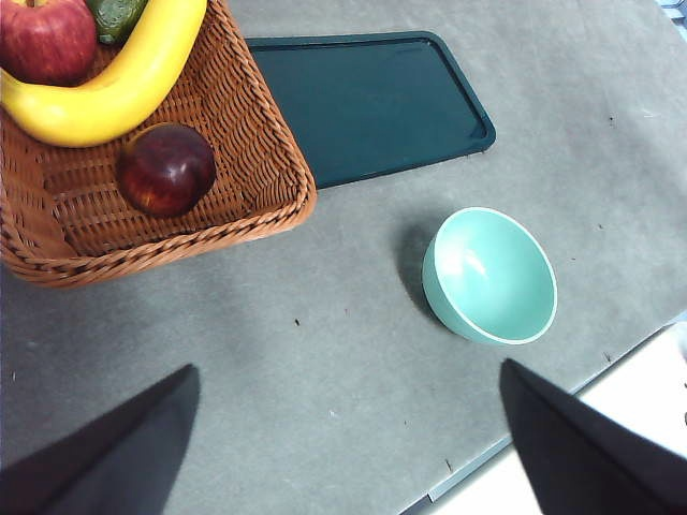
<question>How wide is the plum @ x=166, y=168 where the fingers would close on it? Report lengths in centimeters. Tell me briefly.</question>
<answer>Width-wise, the plum @ x=166, y=168 comes in at 6.6 cm.</answer>
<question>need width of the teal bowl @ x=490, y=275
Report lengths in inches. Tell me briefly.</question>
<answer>The width of the teal bowl @ x=490, y=275 is 4.6 in.</answer>
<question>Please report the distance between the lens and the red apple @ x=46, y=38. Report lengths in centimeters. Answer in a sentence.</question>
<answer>In this image, the depth of the red apple @ x=46, y=38 is roughly 31.0 cm.</answer>
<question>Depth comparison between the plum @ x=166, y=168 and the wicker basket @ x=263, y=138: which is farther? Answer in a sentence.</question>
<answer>Depth comparison of the plum @ x=166, y=168 and the wicker basket @ x=263, y=138: the farther is the wicker basket.</answer>
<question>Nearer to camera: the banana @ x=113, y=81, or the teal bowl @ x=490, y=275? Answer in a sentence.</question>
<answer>Of the banana @ x=113, y=81 and the teal bowl @ x=490, y=275, the lower depth value goes to the banana.</answer>
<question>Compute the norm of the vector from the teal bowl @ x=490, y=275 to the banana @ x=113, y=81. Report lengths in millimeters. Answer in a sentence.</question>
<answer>Going straight from the teal bowl @ x=490, y=275 to the banana @ x=113, y=81 covers 346 mm.</answer>
